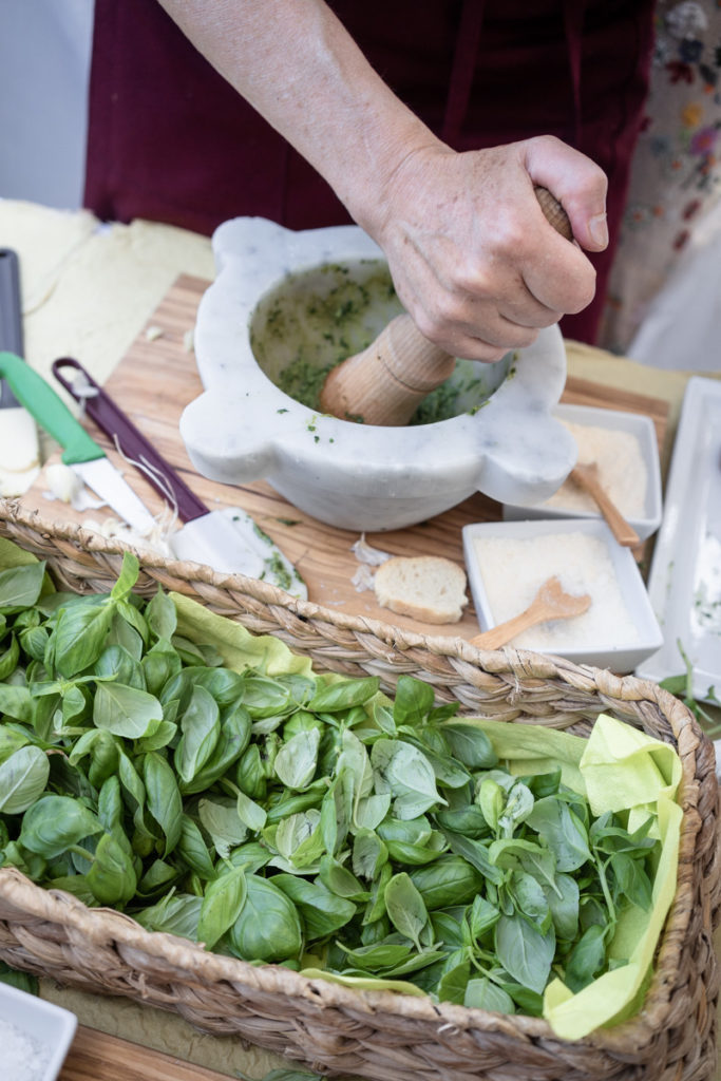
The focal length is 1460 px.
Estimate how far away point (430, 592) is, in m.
0.883
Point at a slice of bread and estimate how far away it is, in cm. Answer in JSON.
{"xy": [421, 587], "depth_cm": 88.5}
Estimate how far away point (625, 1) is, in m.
1.001
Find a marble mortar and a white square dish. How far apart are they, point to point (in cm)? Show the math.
Marble mortar: pixel (349, 455), depth ≈ 81.5 cm
White square dish: pixel (577, 572), depth ≈ 88.8 cm
Difference in the image plane ≈ 15.4 cm
Depth difference = 88.8 − 81.5 = 7.3 cm
Total distance = √(difference in the image plane² + depth difference²) = √(15.4² + 7.3²) = 17.0 cm
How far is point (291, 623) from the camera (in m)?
0.769
